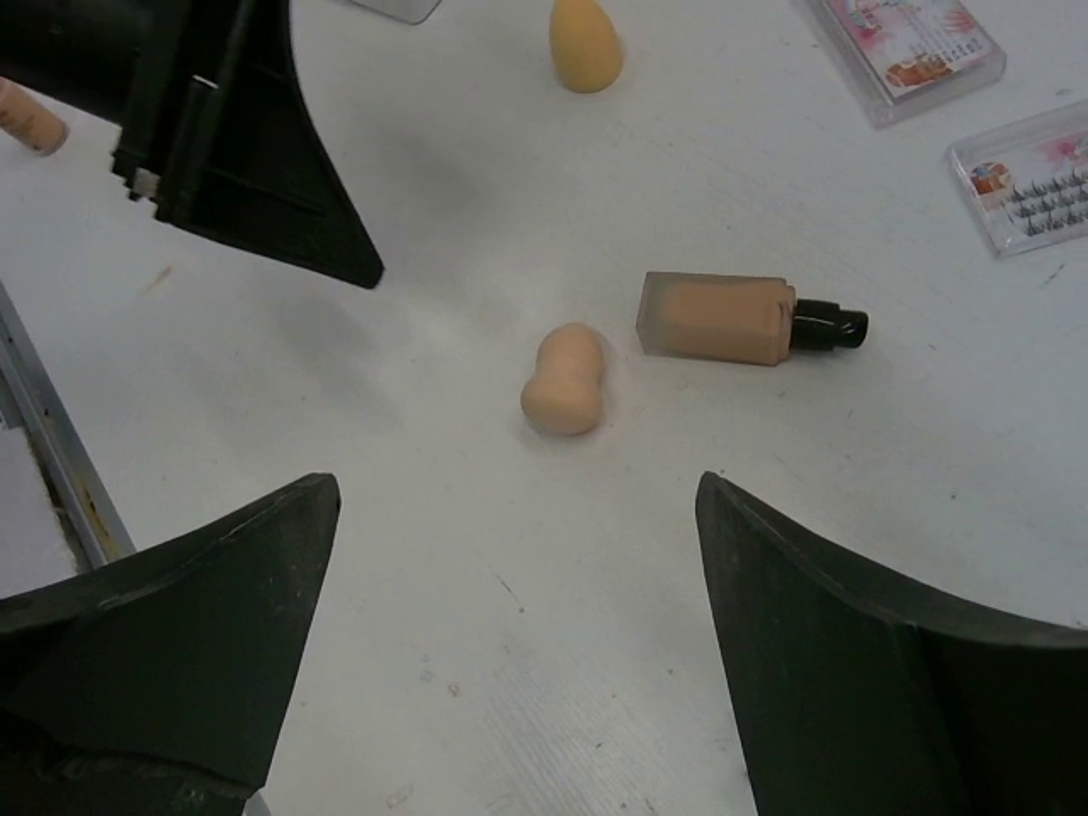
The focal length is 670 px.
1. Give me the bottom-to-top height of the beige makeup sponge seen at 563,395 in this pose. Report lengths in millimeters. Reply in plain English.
In this pose, the height of the beige makeup sponge seen at 563,395 is 35 mm.
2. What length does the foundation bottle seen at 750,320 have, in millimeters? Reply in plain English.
Physically, the foundation bottle seen at 750,320 is about 99 mm in length.
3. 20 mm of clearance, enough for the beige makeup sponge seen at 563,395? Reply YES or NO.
NO
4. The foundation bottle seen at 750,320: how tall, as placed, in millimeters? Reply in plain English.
The foundation bottle seen at 750,320 stands 31 mm high.
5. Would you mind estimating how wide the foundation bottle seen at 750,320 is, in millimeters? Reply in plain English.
The width across the foundation bottle seen at 750,320 works out to 39 mm.
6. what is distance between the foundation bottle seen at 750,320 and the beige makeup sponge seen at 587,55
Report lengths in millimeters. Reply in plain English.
The beige makeup sponge seen at 587,55 lies at a distance from the foundation bottle seen at 750,320 of about 205 mm.
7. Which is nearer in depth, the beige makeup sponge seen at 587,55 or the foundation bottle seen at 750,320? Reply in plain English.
Depth-wise, of the beige makeup sponge seen at 587,55 and the foundation bottle seen at 750,320, the nearer is the foundation bottle.
